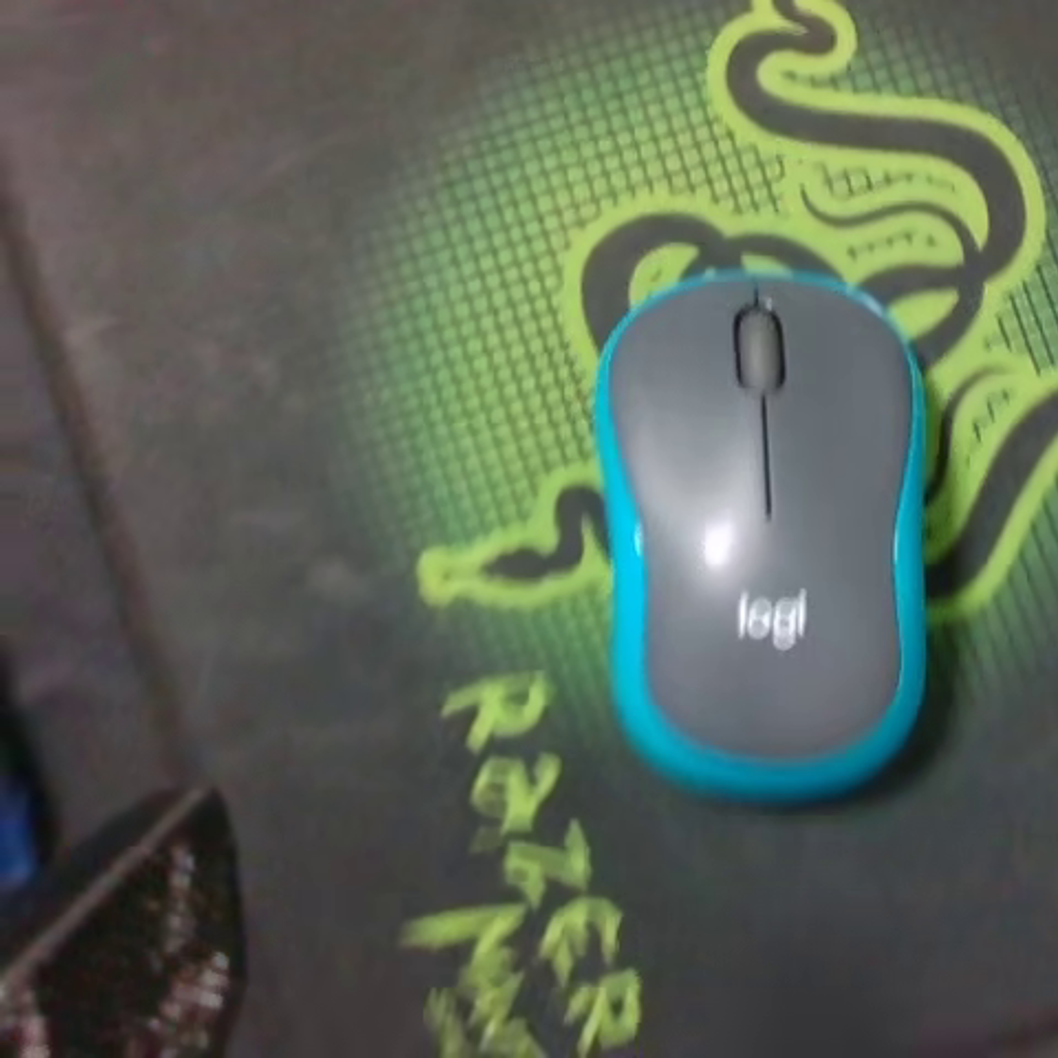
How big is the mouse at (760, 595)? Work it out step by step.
Real size ≈ 9.3 cm
Edge pixels: (758, 276), (762, 800)
Apparent size = √((762 - 758)² + (800 - 276)²) = 524 px
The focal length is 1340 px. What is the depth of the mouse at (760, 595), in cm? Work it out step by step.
Depth = focal length × real size / apparent size = 1340 × 9.3 / 524 = 23.8 cm
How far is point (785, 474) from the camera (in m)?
0.221
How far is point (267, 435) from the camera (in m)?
0.254
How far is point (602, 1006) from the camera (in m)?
0.248
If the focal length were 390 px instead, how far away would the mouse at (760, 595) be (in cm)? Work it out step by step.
Depth = focal length × real size / apparent size = 390 × 9.3 / 524 = 6.9 cm
